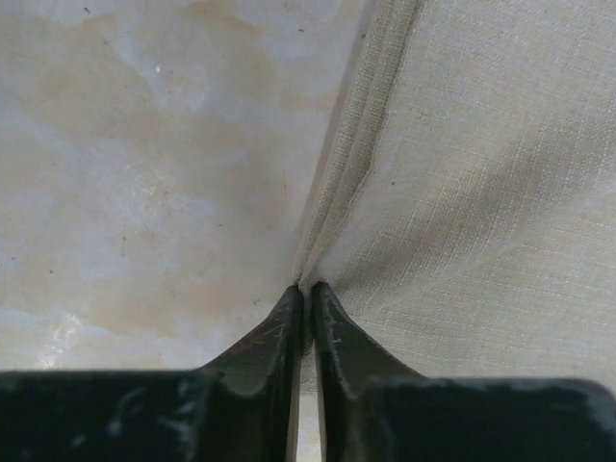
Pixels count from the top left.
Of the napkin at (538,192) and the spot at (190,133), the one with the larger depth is the napkin at (538,192).
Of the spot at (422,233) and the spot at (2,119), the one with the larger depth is the spot at (422,233).
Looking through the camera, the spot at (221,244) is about 5.5 in away.
